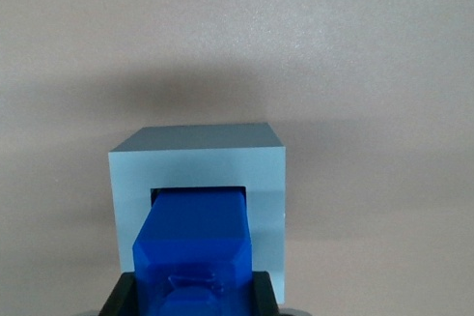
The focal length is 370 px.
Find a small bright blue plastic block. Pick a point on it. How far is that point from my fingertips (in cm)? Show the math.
Where the fingertips would meet: at (198, 281), depth ≈ 15.5 cm
Small bright blue plastic block: at (192, 246), depth ≈ 13.5 cm
Ahead = object depth - fingertip depth = 13.5 - 15.5 = -2.0 cm
Right of the fingertips ≈ -0.1 cm
Down from the fingertips ≈ -1.9 cm
Total distance = √(ahead² + right² + down²) = √((-2.0)² + (-0.1)² + (-1.9)²) = 2.8 cm
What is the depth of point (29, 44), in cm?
25.5
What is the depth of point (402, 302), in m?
0.289
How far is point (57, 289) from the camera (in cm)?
29.2
